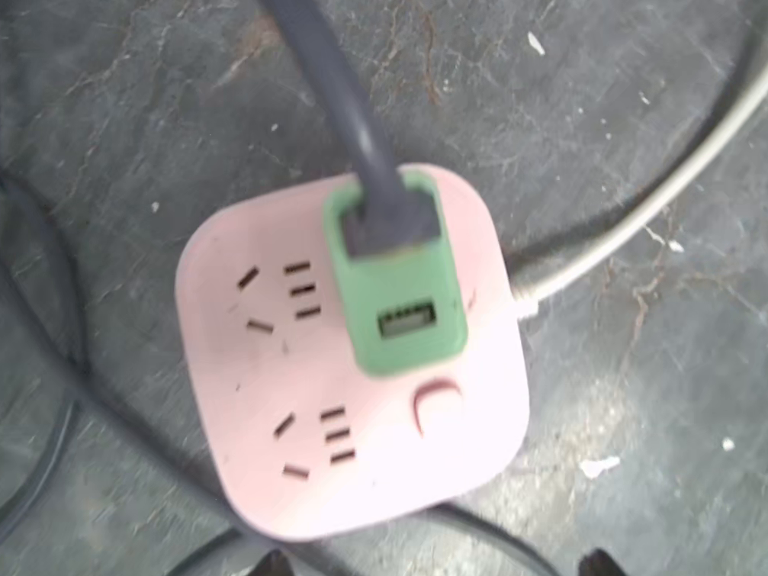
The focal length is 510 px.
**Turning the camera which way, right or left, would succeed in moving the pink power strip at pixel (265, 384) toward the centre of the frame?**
left

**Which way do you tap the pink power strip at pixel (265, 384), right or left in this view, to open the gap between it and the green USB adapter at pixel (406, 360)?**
left

